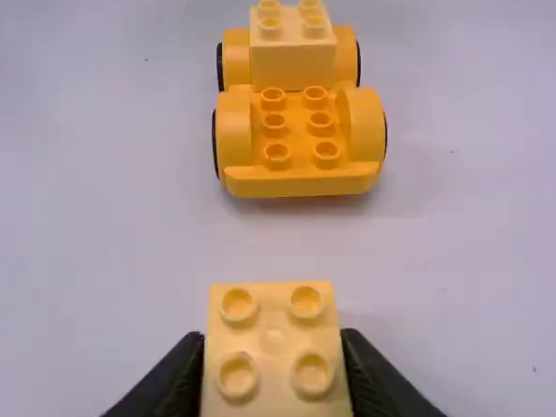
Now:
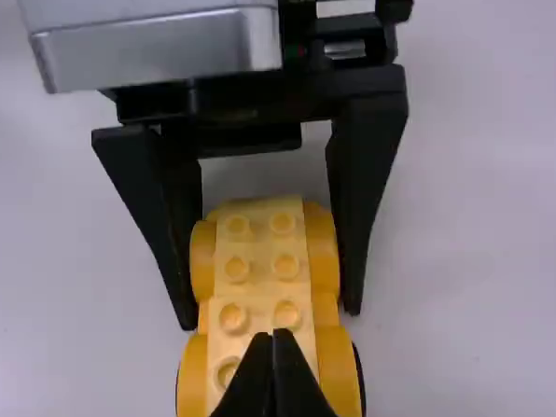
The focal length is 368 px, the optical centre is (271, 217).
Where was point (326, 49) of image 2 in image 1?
out of view
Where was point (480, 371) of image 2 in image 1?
[447, 161]
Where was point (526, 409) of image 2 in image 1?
[486, 182]
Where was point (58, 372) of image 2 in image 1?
[49, 168]
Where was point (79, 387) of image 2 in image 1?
[71, 177]
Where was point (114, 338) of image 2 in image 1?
[107, 145]
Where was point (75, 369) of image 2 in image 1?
[66, 166]
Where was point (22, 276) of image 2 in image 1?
[15, 107]
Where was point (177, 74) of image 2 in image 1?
out of view
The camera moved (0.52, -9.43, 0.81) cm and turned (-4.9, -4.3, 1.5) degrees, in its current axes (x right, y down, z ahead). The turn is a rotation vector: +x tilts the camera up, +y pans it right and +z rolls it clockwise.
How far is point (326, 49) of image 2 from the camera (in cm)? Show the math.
Same point in image 1: out of view, so can't triangulate
Depth by eye ≈ 12.1 cm
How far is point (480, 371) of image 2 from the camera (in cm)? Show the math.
Same point in image 1: (447, 161)
Lens distortion: small
With the camera's turn undone = (447, 161) rotated by (4.9, 4.3, -1.5) degrees = (484, 120)
Parallax in y = 120 − 371 = -251 px
Pixels from centre = 120 − 217 = -97 px
Depth = (focal length × move down − pixels from centre × move ahead) / parallax = (368 × (-9.43) − (-97) × 0.81) / (-251) = (-3470.24 − (-78.57)) / (-251) = -3391.67 / (-251) = 13.5 cm
